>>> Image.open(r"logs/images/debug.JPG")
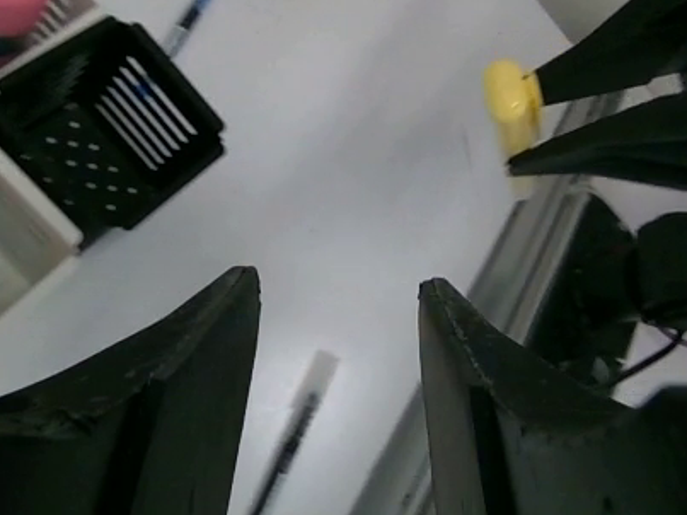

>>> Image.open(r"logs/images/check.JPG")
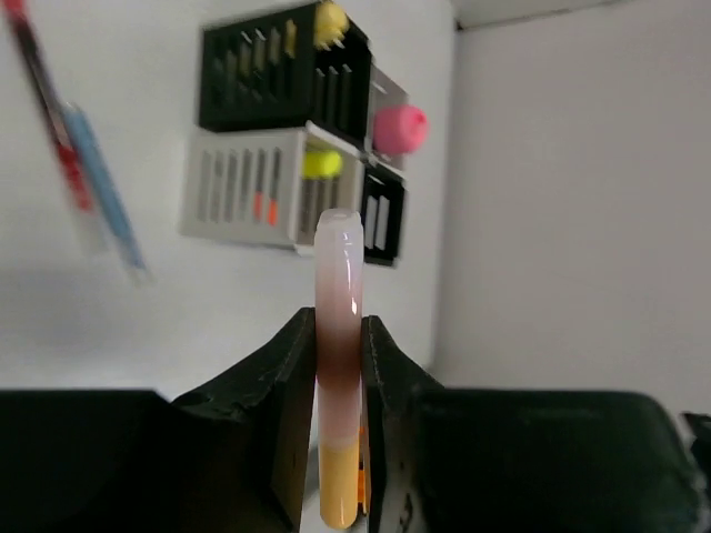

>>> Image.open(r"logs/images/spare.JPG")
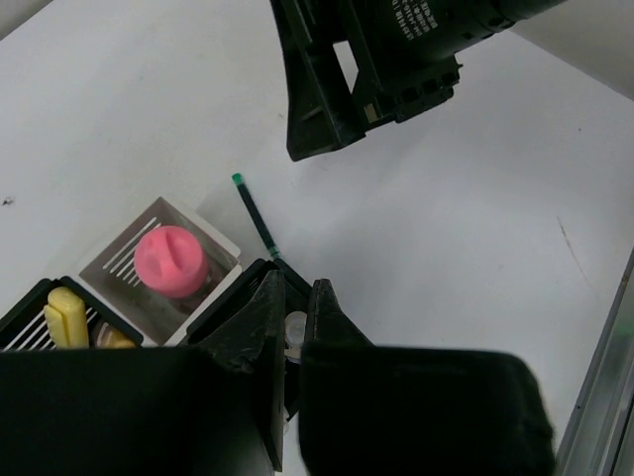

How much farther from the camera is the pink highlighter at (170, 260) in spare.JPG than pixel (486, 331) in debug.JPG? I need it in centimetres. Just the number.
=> 12.6
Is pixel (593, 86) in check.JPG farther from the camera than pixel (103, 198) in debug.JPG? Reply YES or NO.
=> YES
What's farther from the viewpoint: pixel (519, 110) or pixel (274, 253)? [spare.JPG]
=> pixel (519, 110)
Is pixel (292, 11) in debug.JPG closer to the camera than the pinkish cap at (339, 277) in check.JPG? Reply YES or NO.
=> NO
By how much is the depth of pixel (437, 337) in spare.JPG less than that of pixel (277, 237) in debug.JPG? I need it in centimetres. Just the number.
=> 9.7
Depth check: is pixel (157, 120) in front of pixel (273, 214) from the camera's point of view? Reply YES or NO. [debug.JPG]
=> YES
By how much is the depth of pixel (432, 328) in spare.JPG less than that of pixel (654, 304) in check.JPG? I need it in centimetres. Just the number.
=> 36.7
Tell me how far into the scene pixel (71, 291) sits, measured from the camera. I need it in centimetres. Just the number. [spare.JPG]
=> 24.8
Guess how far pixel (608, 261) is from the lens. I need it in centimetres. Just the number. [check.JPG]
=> 77.2
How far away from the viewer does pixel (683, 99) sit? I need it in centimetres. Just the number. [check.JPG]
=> 70.7
